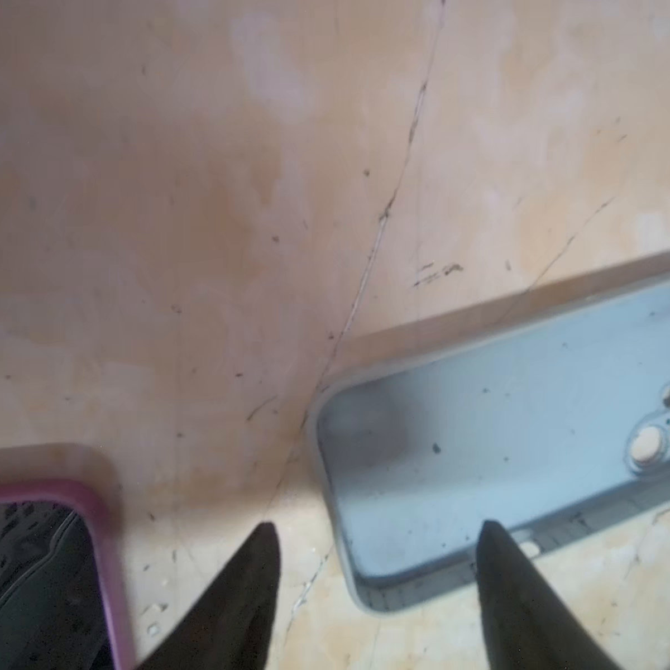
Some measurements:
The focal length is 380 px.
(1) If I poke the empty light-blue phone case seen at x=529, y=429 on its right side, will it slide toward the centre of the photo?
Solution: yes
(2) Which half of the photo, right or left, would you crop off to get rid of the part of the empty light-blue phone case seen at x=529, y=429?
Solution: right
